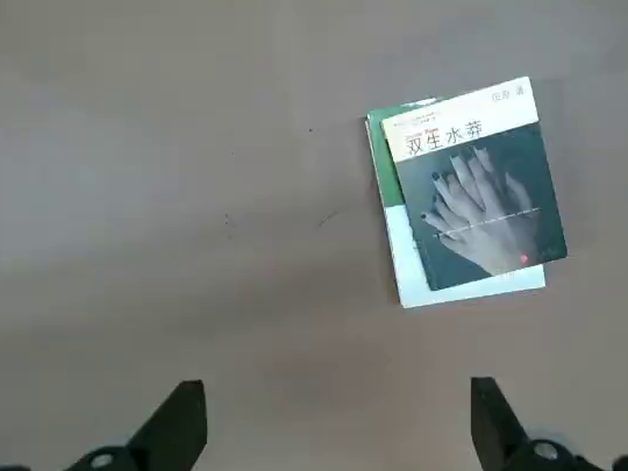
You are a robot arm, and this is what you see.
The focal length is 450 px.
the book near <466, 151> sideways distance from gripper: 4.7 inches right.
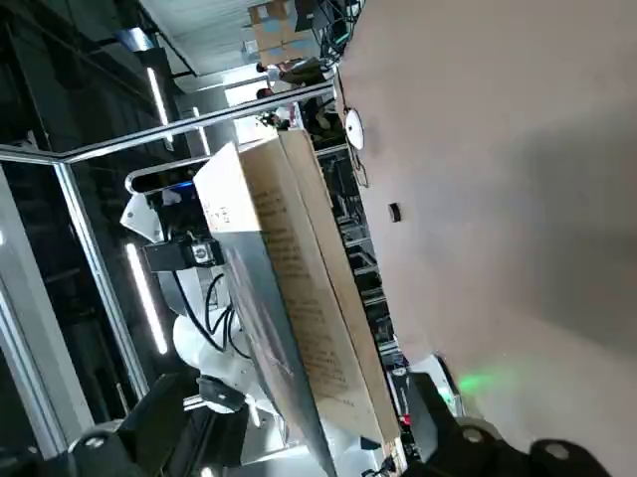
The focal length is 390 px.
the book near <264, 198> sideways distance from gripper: 1.1 inches left.
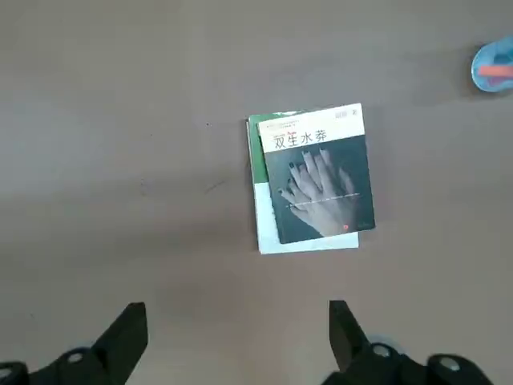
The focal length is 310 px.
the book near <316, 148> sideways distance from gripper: 4.0 inches right.
